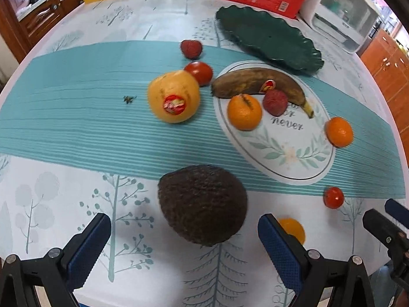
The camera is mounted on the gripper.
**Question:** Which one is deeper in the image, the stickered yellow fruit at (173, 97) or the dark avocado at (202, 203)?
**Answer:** the stickered yellow fruit

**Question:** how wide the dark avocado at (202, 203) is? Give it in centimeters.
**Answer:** 6.3 cm

